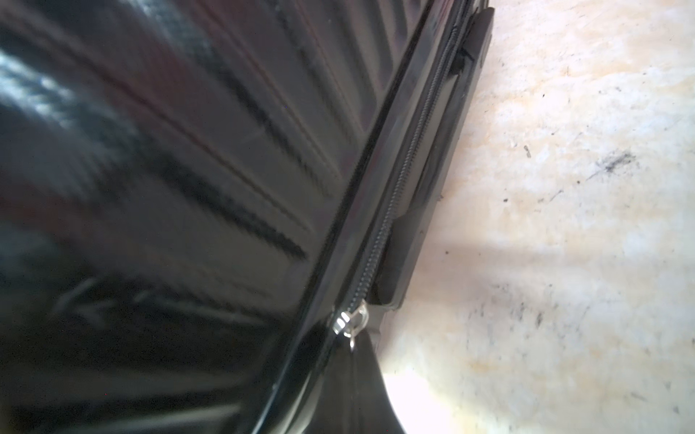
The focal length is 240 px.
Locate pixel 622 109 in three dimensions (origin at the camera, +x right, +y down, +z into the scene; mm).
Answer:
(231, -83, 204)

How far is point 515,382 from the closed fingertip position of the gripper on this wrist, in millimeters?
130

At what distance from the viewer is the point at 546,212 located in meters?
0.190

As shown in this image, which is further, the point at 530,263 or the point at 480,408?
the point at 530,263

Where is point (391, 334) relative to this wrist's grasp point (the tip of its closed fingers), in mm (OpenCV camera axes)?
(34, 39, 99)

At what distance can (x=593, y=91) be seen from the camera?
22.0cm

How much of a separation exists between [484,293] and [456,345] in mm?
42

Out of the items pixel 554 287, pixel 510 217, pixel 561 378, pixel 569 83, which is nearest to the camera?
pixel 561 378

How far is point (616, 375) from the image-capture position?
0.456 ft

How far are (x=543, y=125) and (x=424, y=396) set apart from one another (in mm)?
238

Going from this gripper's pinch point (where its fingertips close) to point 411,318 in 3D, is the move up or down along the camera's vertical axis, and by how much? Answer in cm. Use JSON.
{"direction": "down", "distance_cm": 2.6}

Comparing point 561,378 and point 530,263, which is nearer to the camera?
point 561,378

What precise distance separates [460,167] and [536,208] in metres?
0.070

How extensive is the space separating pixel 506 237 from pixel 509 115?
0.408ft

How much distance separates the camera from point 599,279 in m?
0.160

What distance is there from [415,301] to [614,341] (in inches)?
4.58

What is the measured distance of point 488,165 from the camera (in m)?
0.226

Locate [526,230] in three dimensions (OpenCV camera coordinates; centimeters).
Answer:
(14.0, 1.2, 19.0)

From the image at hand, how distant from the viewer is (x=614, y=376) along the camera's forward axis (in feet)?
0.456

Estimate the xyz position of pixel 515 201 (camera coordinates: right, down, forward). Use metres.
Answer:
(0.140, -0.010, 0.203)

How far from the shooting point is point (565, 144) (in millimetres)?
208

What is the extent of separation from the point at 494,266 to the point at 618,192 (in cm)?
10.1

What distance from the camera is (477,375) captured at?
162 millimetres

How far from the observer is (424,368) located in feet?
0.576

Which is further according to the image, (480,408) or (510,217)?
(510,217)

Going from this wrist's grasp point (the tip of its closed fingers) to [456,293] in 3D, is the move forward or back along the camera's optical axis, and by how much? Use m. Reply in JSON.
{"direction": "forward", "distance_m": 0.094}

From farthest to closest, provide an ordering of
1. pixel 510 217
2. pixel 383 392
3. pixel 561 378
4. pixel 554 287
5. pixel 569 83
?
pixel 569 83 > pixel 510 217 > pixel 554 287 > pixel 561 378 > pixel 383 392
